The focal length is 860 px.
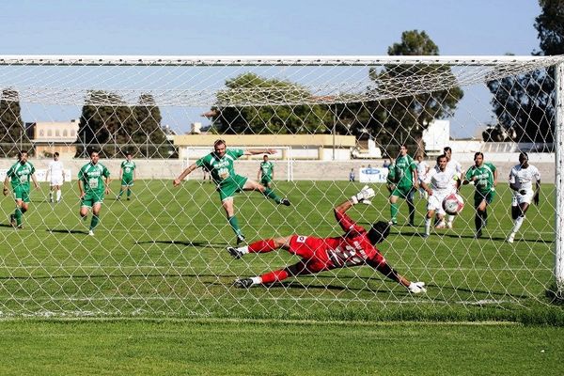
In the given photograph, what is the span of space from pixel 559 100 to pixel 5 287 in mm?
7456

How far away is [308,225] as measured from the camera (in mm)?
22281

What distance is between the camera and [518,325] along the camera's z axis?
9.31 metres

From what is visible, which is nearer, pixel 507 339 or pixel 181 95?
pixel 507 339

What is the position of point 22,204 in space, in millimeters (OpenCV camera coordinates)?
(-6371, 403, 21078)

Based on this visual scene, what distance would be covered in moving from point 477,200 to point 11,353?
1382 centimetres

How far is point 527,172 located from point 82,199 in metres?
9.64

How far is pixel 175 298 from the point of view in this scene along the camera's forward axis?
10.7 meters

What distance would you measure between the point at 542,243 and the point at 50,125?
10913mm

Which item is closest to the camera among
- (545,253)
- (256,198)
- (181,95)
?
(181,95)

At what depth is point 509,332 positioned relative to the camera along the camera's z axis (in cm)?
901

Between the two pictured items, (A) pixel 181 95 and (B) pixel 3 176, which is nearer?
(A) pixel 181 95

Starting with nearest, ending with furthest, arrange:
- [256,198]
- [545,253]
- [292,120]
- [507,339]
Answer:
1. [507,339]
2. [545,253]
3. [292,120]
4. [256,198]

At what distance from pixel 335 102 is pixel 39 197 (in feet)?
84.9

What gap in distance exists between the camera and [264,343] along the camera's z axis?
8.42 metres

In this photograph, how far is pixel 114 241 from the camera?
17906mm

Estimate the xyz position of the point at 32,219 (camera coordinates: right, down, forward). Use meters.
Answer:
(-6.94, 0.88, 23.92)

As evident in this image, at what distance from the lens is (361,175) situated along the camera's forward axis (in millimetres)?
45688

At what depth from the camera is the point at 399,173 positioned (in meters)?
21.0

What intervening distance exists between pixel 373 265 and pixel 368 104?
473 inches

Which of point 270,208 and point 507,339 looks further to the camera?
point 270,208

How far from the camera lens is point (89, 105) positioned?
36.5 feet

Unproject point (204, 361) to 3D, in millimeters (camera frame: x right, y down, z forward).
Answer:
(-698, 1561, 7738)
